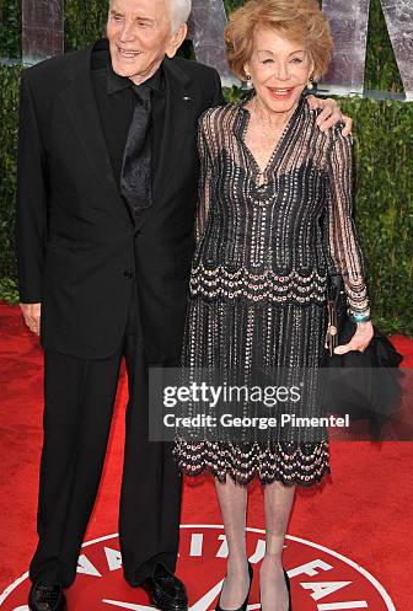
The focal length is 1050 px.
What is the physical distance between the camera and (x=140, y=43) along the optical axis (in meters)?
3.26

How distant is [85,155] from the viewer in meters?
3.33

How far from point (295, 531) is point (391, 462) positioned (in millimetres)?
898

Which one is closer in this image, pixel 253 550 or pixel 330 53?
pixel 330 53

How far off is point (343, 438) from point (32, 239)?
2454 millimetres

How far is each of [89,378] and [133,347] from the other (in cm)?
18

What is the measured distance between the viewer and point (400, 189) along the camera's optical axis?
21.7ft

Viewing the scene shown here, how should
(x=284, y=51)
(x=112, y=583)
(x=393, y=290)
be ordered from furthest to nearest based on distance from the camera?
(x=393, y=290), (x=112, y=583), (x=284, y=51)

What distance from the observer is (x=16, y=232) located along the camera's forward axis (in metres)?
3.55

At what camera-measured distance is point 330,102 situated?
11.3 feet

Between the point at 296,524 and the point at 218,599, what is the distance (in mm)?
762

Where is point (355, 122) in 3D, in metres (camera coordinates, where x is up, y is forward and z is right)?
(1.15, 6.58, 0.94)

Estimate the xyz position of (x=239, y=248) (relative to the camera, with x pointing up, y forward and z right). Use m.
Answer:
(0.18, 3.36, 0.10)

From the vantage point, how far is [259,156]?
335 centimetres

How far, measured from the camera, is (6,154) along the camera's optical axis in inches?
285

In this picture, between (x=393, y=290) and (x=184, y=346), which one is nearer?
(x=184, y=346)

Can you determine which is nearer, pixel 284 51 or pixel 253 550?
pixel 284 51

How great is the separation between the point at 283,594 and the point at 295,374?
2.66ft

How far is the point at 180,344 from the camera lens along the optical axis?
359 cm

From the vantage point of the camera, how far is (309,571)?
4.08 metres

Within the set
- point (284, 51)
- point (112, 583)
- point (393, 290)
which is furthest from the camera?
point (393, 290)

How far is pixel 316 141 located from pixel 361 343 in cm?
68

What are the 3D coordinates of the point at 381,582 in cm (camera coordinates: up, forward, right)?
(-106, 404, 67)
